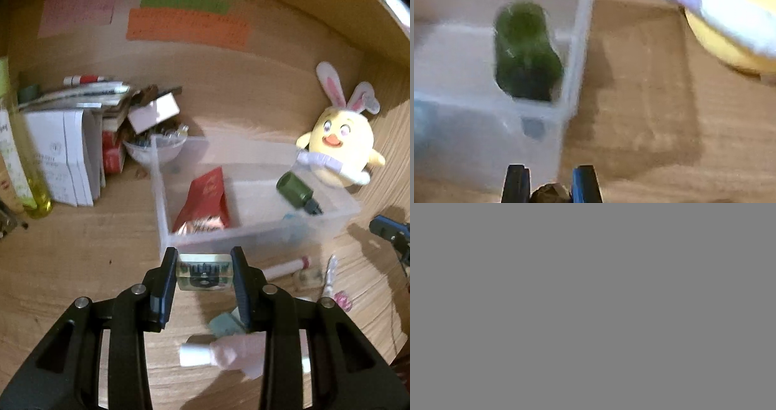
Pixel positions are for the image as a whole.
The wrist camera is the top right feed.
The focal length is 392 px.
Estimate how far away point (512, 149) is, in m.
0.17
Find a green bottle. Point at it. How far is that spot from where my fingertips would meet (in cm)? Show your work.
Where the fingertips would meet: at (548, 190), depth ≈ 12.9 cm
Green bottle: at (526, 48), depth ≈ 23.0 cm
Ahead = object depth - fingertip depth = 23.0 - 12.9 = 10.1 cm
Right of the fingertips ≈ -1.2 cm
Down from the fingertips ≈ -5.7 cm
Distance = √(ahead² + right² + down²) = √(10.1² + (-1.2)² + (-5.7)²) = 11.7 cm
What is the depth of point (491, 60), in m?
0.29
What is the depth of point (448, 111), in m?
0.16
